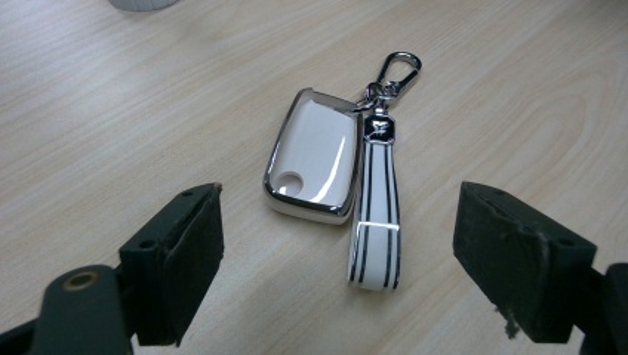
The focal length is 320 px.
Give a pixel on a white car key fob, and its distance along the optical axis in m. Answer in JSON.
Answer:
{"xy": [316, 157], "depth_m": 0.150}

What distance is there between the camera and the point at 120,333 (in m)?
0.049

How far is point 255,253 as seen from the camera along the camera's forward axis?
0.138 m

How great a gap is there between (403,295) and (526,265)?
0.231 ft

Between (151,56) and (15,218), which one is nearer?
(15,218)

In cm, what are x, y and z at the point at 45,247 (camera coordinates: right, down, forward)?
(-11.6, 3.0, 13.8)

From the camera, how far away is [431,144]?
0.555ft

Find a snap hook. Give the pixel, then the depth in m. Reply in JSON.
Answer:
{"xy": [396, 67], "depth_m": 0.197}

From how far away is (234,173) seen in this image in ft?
0.517

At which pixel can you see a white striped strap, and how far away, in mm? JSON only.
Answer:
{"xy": [378, 215], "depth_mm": 130}

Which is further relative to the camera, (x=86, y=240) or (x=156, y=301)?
(x=86, y=240)

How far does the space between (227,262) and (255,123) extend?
0.075m

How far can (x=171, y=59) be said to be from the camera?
196 mm

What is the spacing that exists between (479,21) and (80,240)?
0.270 meters

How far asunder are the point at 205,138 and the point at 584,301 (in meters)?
0.159

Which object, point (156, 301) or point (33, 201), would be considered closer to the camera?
point (156, 301)

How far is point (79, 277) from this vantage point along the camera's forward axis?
0.202ft

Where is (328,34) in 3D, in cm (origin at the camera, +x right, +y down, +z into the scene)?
(0.9, -9.4, 21.1)

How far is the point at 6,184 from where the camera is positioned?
0.152 m

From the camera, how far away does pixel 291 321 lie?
125 millimetres
